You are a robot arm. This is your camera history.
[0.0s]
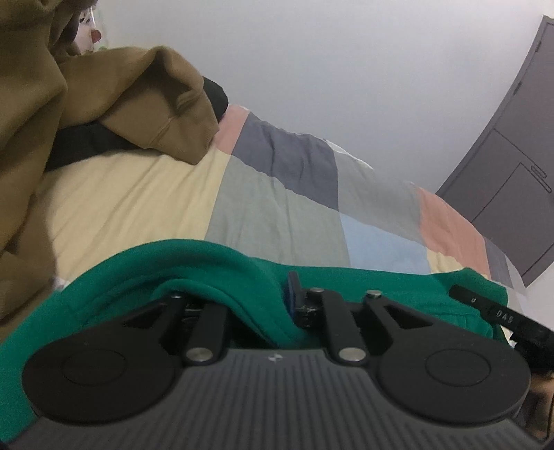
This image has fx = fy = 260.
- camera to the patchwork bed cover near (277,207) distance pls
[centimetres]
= 30
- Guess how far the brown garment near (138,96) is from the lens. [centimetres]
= 25
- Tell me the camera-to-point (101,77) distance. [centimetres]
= 21
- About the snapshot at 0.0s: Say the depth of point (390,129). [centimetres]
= 127
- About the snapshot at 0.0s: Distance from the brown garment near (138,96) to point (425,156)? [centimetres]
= 155
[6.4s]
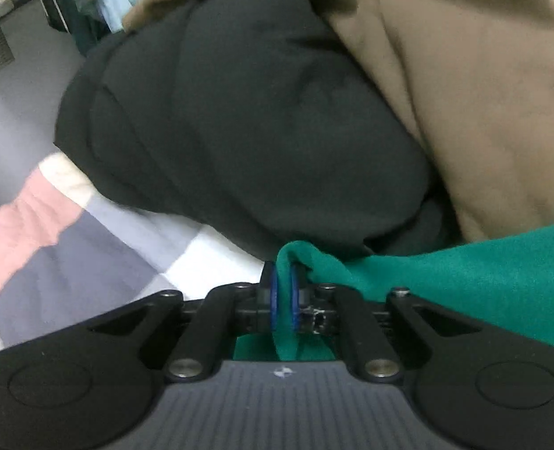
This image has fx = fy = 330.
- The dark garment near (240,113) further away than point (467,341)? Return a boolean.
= true
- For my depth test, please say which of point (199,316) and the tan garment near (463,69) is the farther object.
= tan garment near (463,69)
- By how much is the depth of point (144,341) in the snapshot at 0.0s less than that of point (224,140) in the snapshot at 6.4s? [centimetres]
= 14
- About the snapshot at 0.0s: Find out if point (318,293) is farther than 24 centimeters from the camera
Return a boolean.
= false
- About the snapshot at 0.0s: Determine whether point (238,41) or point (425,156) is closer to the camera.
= point (238,41)
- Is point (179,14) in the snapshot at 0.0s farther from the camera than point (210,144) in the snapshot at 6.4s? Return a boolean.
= true
